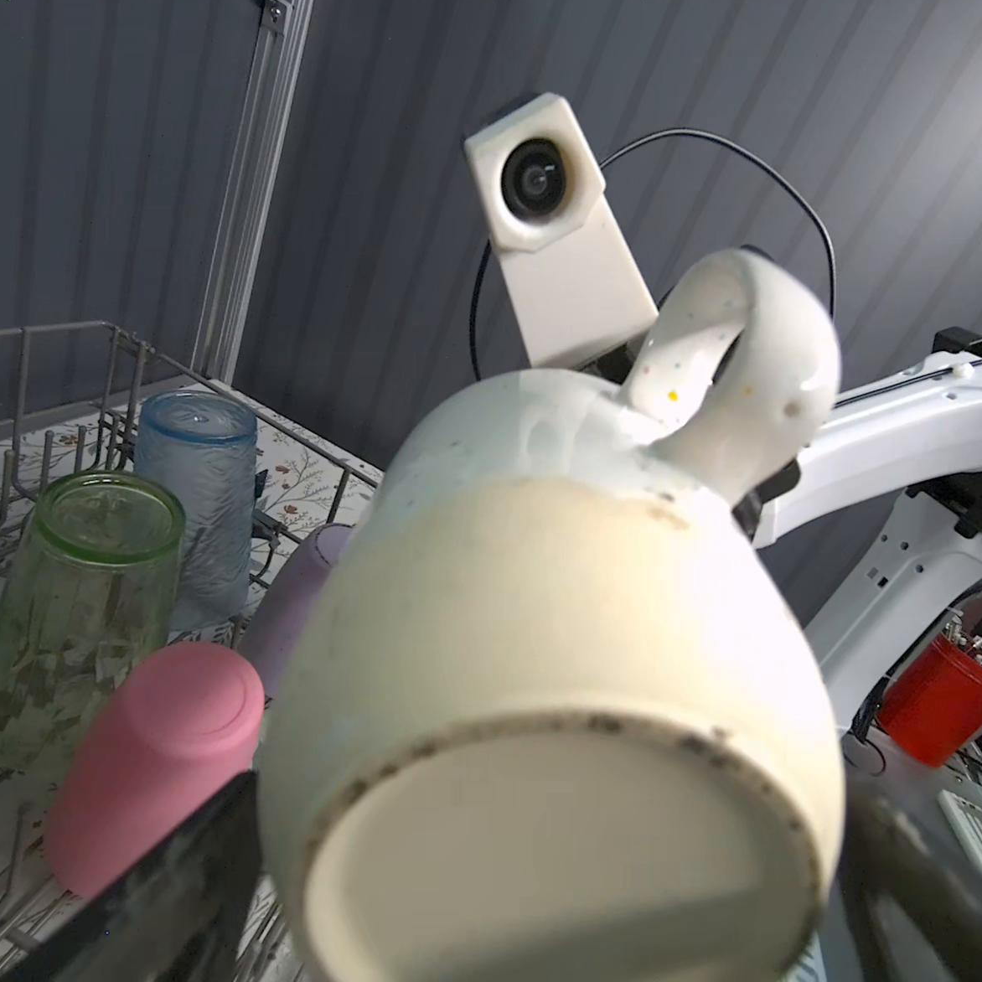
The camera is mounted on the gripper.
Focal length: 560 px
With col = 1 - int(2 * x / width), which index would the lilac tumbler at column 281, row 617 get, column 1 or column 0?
column 1
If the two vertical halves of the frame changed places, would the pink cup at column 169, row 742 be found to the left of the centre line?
no
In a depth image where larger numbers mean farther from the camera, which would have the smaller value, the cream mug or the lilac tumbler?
the cream mug
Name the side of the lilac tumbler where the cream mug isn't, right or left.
left
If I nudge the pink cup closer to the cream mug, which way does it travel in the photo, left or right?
right
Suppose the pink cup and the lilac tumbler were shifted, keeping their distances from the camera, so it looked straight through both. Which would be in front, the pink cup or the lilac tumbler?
the pink cup
